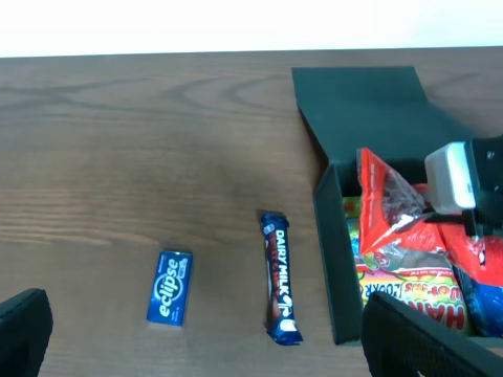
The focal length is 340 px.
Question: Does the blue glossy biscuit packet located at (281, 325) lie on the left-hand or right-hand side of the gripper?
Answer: Easy: right.

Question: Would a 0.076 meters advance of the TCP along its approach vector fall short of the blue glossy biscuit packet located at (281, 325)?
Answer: Yes

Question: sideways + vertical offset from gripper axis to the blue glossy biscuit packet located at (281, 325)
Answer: It's 0.080 meters right and 0.207 meters down.

